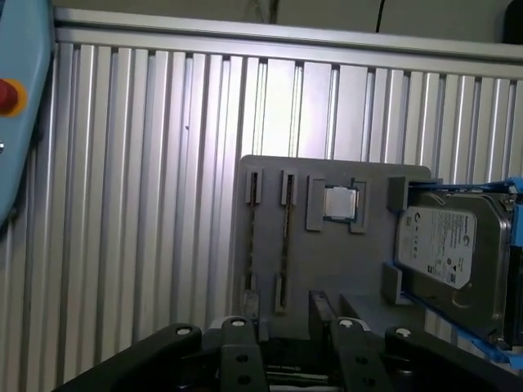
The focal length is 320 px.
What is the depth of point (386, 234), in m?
0.35
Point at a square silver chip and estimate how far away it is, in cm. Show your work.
Location: (341, 202)
Opposite edges: (340, 220), (341, 186)
Apparent span = sqrt((341 - 340)**2 + (220 - 186)**2) = 34 px
True span ~ 3.5 cm
Depth = focal length * true span / apparent span = 320 * 3.5 / 34 = 32.9 cm
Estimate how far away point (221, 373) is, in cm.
8.2
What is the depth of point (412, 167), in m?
0.35
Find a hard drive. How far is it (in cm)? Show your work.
Location: (446, 253)
Opposite edges: (459, 189), (459, 327)
Apparent span = 327 - 189 = 138 px
True span ~ 10.3 cm
Depth = focal length * true span / apparent span = 320 * 10.3 / 138 = 23.9 cm
